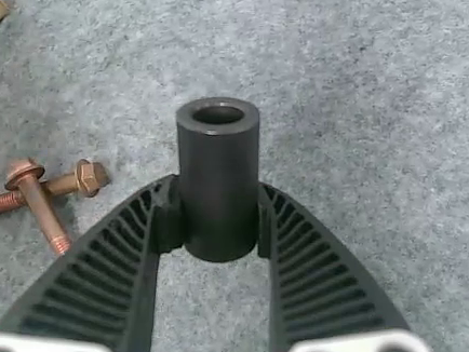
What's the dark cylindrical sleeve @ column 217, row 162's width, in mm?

Looks like 20 mm.

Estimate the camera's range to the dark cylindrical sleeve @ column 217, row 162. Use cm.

11.1 cm or so.

